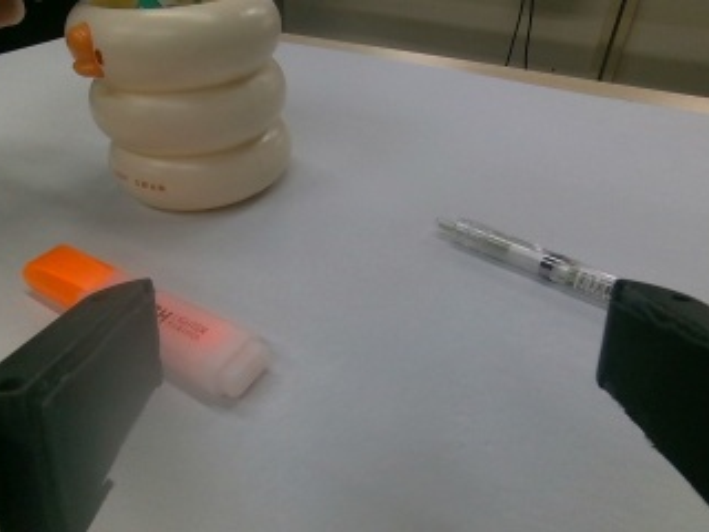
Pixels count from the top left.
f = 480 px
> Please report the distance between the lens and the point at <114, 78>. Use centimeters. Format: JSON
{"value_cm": 21}
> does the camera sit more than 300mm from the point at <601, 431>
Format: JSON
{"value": false}
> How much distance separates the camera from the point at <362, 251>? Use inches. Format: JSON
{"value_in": 9}
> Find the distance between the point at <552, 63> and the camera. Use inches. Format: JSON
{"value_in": 55}
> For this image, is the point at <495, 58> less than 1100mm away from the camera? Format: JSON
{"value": false}
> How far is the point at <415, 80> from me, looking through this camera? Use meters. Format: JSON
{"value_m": 0.41}
